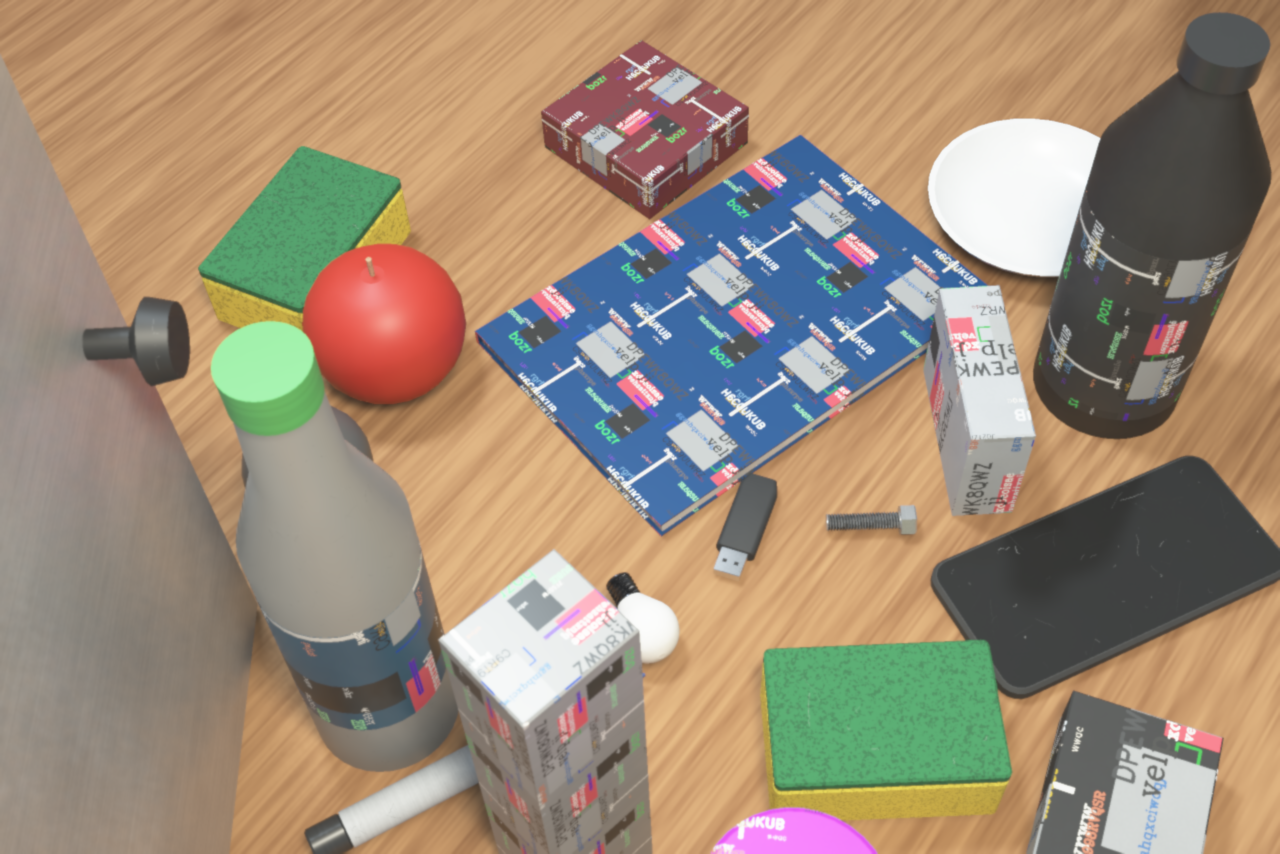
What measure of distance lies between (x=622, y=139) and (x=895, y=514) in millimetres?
250

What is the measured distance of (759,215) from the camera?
784 mm

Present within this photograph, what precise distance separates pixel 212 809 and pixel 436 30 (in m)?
0.482

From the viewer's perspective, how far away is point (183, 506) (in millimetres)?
567

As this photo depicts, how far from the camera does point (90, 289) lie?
481 millimetres

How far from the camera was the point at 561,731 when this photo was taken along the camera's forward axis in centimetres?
45.9

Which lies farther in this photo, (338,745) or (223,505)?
(223,505)

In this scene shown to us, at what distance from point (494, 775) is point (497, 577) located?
17.3 centimetres

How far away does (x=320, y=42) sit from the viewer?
88.5 cm

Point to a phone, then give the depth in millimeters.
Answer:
(1106, 574), 660 millimeters

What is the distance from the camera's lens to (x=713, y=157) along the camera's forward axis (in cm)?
80.9

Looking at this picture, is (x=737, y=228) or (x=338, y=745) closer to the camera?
(x=338, y=745)

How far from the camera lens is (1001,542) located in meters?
0.671

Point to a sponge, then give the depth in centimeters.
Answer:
(300, 236), 74.5 centimeters

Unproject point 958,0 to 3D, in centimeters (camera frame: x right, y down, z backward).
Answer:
(18.3, -24.5, -89.1)

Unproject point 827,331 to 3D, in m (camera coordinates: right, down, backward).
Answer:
(0.090, -0.046, -0.739)

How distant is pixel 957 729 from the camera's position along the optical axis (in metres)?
0.588

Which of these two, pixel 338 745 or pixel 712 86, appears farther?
pixel 712 86
